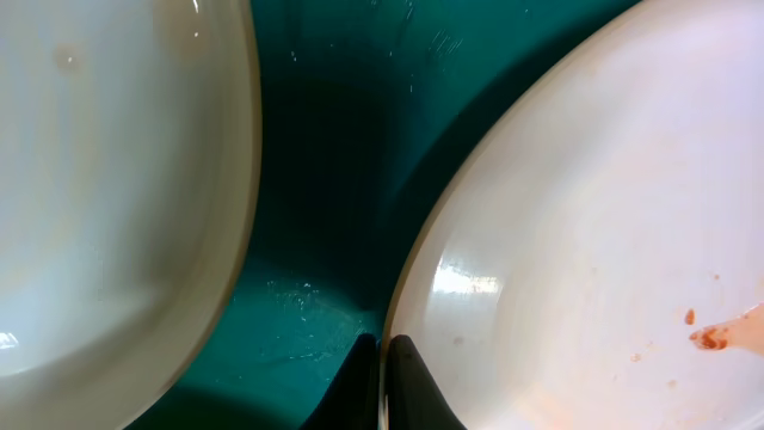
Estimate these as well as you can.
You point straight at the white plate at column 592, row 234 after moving 58 mm to the right and 21 mm up.
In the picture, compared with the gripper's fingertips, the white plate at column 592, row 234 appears higher.
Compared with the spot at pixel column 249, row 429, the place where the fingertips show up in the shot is higher.
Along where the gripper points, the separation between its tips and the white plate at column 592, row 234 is 22 mm.
